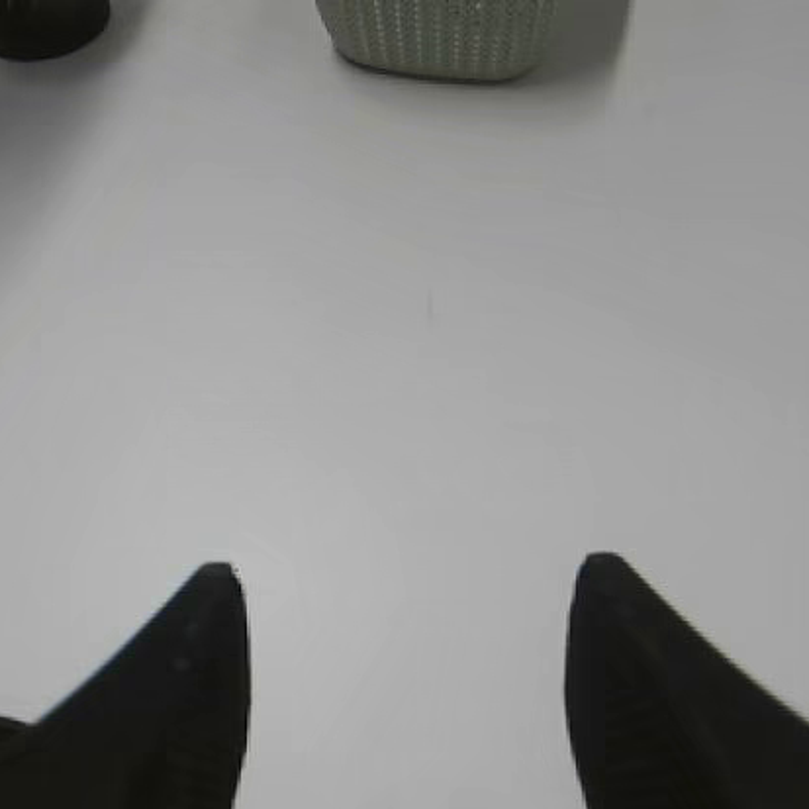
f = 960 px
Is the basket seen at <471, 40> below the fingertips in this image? No.
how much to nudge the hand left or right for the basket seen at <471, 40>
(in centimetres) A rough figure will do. Around 4 centimetres to the right.
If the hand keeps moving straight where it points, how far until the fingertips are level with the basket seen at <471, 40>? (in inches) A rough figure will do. Roughly 17 inches.
